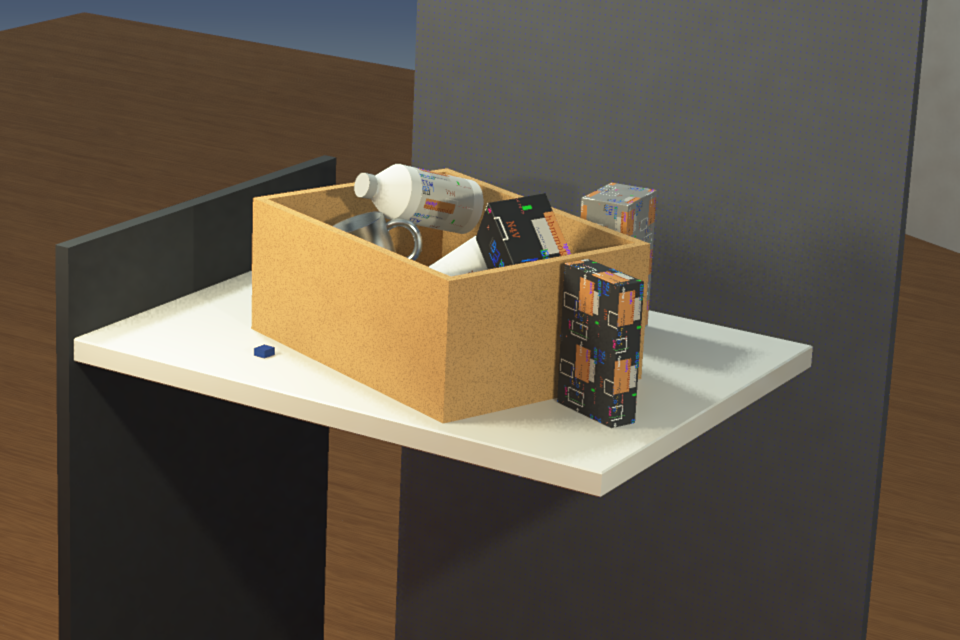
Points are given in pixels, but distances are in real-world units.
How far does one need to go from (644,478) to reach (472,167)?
51.6 cm

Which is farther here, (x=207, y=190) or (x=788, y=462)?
(x=207, y=190)

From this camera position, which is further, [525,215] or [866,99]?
[866,99]

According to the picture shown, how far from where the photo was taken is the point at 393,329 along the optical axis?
9.833 ft

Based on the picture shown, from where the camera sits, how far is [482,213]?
10.845 feet

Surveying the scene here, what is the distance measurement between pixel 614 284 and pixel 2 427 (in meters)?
2.60

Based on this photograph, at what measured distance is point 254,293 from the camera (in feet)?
10.59

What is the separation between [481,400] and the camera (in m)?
2.98

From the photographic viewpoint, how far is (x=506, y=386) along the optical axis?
2.99 metres

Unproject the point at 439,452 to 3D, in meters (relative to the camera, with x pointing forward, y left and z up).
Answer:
(2.931, 0.046, -0.150)

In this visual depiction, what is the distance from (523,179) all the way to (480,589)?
25.75 inches

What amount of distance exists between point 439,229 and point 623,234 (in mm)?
261

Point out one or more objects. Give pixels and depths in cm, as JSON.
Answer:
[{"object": "box", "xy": [600, 342], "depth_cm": 294.7}]

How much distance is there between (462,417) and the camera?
2.96m

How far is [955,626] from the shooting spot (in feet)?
14.79

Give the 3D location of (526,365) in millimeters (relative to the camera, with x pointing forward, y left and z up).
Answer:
(3003, -54, -53)

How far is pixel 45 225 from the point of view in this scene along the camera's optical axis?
664.4 centimetres

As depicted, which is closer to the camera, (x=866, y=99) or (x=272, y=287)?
(x=272, y=287)
